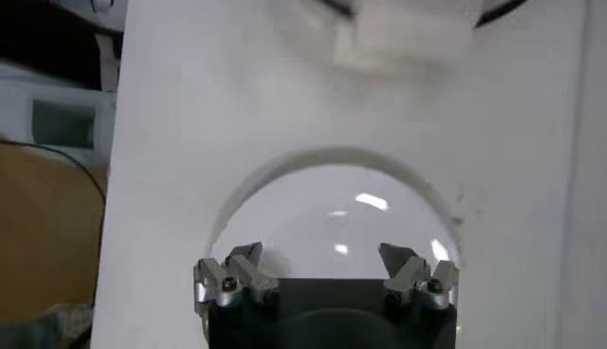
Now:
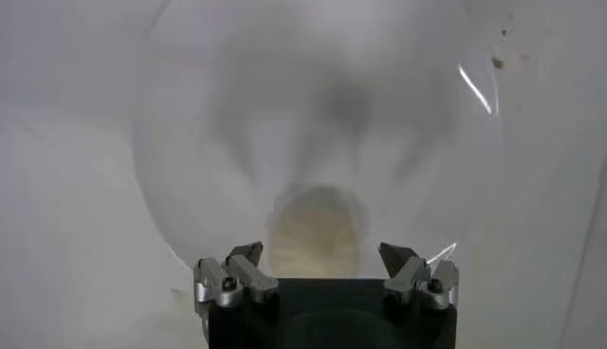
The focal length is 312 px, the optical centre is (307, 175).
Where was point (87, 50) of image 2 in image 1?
[172, 248]
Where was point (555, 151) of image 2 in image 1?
[515, 280]
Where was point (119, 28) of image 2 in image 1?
[192, 231]
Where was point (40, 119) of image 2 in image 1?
[143, 295]
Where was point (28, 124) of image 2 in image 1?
[136, 299]
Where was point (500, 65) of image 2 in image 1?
[459, 222]
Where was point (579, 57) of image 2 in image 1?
[520, 209]
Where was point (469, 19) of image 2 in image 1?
[431, 193]
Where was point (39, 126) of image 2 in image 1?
[142, 300]
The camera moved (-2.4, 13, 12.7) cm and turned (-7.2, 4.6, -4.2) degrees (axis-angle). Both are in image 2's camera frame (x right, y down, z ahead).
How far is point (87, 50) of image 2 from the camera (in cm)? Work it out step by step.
Match in image 1: (172, 248)
Lens distortion: small
Without the rotation = (172, 248) rotated by (7.2, -4.6, 4.2) degrees = (140, 199)
Parallax in y = 199 − 50 = 149 px
Pixels from centre = 199 − 175 = 24 px
Depth = (focal length × move down − pixels from centre × move ahead) ÷ parallax = (312 × 13 − 24 × 12.7) ÷ 149 = (4056 − 304.8) ÷ 149 = 3751.2 ÷ 149 = 25.2 cm
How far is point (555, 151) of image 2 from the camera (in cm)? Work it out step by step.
Match in image 1: (515, 280)
Lens distortion: small
Without the rotation = (515, 280) rotated by (7.2, -4.6, 4.2) degrees = (468, 247)
Parallax in y = 247 − 151 = 96 px
Pixels from centre = 247 − 175 = 72 px
Depth = (focal length × move down − pixels from centre × move ahead) ÷ parallax = (312 × 13 − 72 × 12.7) ÷ 96 = (4056 − 914.4) ÷ 96 = 3141.6 ÷ 96 = 32.7 cm
